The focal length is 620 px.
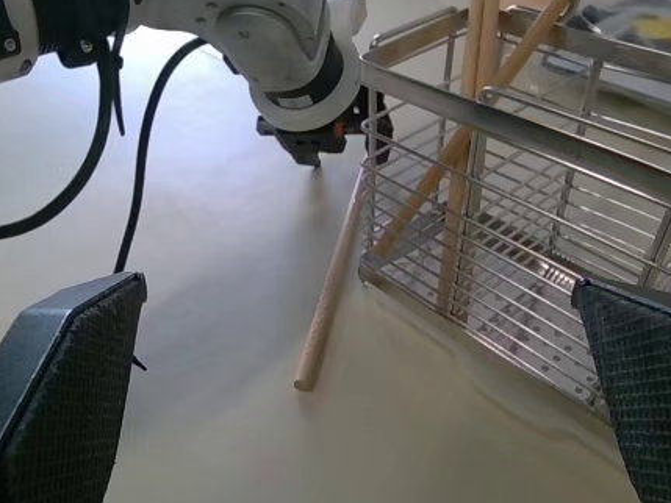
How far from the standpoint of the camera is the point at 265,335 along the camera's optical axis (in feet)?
1.115

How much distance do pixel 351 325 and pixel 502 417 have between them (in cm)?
9.2

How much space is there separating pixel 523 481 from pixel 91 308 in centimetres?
24.2

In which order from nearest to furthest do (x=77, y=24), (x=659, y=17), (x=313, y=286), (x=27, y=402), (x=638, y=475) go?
(x=27, y=402)
(x=638, y=475)
(x=77, y=24)
(x=313, y=286)
(x=659, y=17)

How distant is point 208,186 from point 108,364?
0.379 meters

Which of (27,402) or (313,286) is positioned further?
(313,286)

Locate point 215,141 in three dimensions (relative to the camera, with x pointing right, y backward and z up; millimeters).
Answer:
(-99, -501, 91)

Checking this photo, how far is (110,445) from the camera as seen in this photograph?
8.0 centimetres

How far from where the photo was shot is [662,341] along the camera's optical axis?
0.083 meters

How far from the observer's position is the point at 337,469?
0.912ft

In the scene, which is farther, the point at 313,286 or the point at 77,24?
the point at 313,286

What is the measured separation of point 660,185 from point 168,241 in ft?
0.971

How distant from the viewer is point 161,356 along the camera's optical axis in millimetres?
327

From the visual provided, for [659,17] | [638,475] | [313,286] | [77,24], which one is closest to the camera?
[638,475]

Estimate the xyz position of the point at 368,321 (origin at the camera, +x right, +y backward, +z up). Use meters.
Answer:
(0.018, -0.347, -0.039)

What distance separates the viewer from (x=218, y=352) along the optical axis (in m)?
0.330

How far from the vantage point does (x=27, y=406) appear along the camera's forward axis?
61 mm

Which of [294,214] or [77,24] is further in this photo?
[294,214]

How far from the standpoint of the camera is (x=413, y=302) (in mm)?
349

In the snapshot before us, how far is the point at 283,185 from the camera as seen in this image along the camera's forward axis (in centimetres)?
45.1

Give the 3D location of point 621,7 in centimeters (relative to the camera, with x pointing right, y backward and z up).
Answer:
(27.4, -62.5, 23.6)

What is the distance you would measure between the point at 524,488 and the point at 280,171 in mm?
281

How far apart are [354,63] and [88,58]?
0.558ft
